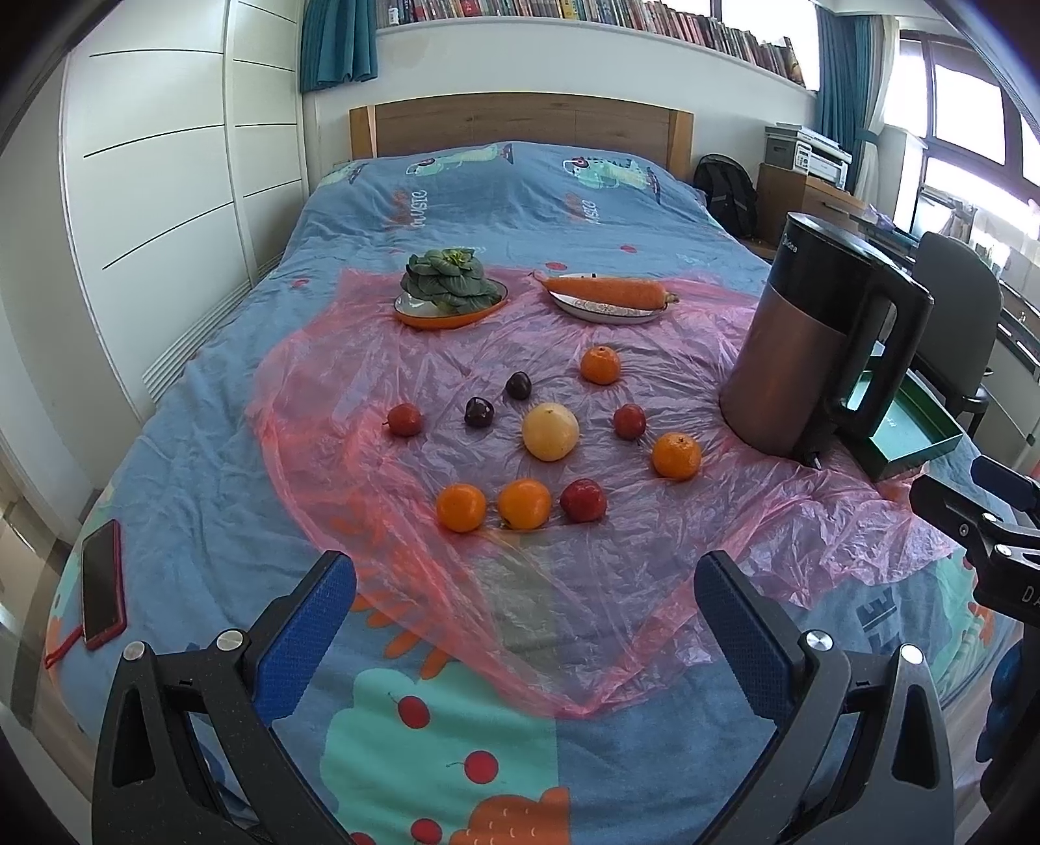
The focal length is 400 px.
Q1. what depth is the carrot at
(Unit: millimetres)
A1. About 549 millimeters

Q2. please estimate depth for the pale yellow round fruit
(Unit: millimetres)
A2. About 341 millimeters

Q3. Ignore everything else; how wide is the pale yellow round fruit, in millimetres?
A3. About 50 millimeters

Q4. Any idea how far the carrot near (644,294) is from the pink plastic sheet near (579,620), in millimetres?
A4. About 478 millimeters

